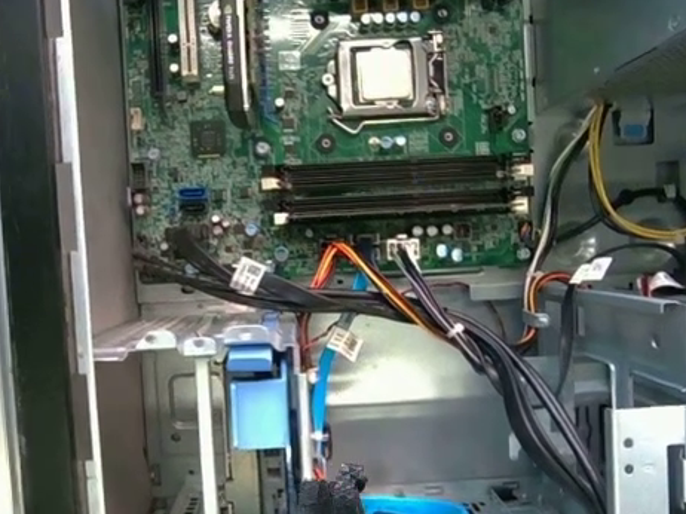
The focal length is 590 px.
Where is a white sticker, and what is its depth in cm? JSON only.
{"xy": [250, 274], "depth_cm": 29.0}
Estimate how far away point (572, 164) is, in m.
0.366
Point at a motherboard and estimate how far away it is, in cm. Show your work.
Position in the image: (325, 60)
Edges: (129, 97), (525, 82)
Span in the image = √((525 - 129)² + (97 - 82)²) = 396 px
Physical span ≈ 24.4 cm
Depth = focal length · physical span / span in the image = 590 · 24.4 / 396 = 36.4 cm
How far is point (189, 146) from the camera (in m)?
0.360
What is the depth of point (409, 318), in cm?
31.3
